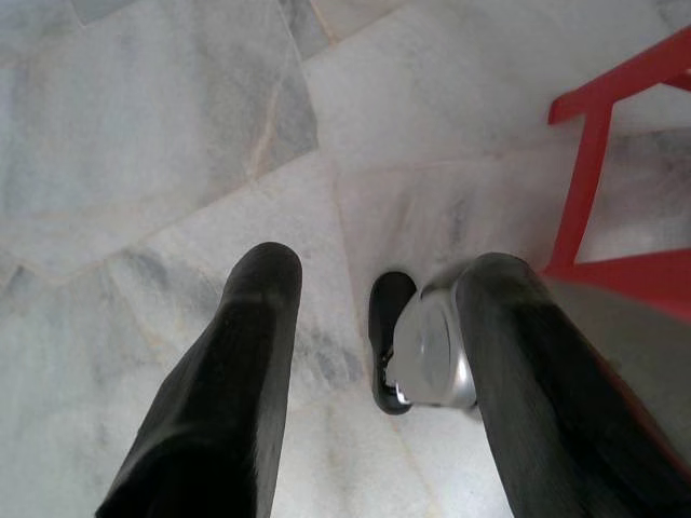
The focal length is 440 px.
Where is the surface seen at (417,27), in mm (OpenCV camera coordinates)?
(99, -334, 633)

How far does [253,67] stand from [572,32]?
1.532 ft

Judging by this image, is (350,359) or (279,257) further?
(350,359)

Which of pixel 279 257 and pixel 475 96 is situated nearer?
pixel 279 257

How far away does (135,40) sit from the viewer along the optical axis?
25.18 inches

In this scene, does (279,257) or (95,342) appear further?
(95,342)

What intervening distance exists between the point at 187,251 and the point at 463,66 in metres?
0.479

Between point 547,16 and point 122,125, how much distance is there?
2.101 feet

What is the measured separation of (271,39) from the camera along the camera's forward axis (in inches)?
24.92

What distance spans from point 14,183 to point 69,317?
0.212 meters

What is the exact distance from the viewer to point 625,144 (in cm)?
62.5

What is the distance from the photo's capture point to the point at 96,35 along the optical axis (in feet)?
2.104

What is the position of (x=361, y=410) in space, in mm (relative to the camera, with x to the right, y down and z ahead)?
(17, 214, 610)

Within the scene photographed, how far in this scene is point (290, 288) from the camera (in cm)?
9.3

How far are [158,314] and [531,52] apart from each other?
0.658 meters

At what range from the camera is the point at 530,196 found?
623 millimetres

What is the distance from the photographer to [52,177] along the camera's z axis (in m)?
0.633

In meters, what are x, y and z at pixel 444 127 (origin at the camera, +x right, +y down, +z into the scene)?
(0.137, -0.186, 0.627)

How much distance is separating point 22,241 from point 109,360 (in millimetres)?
217

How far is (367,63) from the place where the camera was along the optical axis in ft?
2.068

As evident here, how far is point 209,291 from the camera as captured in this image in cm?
62.2
